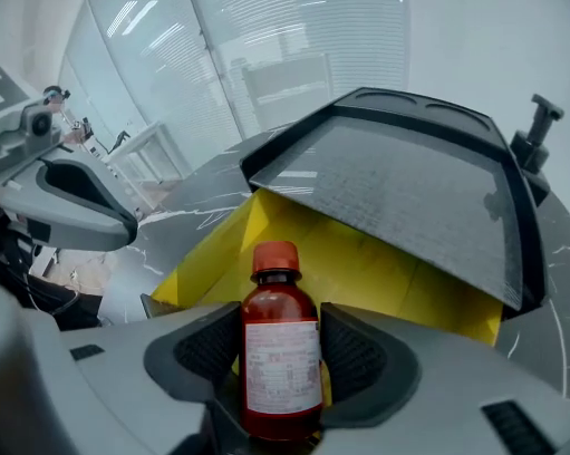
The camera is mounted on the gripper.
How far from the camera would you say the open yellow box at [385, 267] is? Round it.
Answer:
Its depth is about 5 in.
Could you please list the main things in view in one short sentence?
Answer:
There is a reddish-brown bottle with a white label, a yellow box, a black tray-like object, and grey gripper parts.
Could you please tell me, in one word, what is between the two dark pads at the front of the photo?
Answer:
Bottle
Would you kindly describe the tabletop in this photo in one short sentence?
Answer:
It is a dark, marble-patterned surface with white veins.
